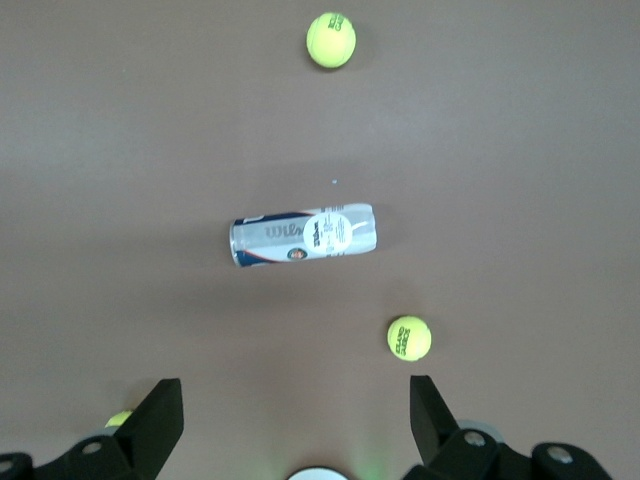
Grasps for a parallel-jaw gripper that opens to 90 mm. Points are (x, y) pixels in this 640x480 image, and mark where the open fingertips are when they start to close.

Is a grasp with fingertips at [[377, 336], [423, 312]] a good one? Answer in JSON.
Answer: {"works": false, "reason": "slips"}

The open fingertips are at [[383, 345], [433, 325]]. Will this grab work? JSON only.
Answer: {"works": true}

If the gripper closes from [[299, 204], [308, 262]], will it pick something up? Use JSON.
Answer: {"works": true}

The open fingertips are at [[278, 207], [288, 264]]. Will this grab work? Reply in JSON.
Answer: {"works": true}

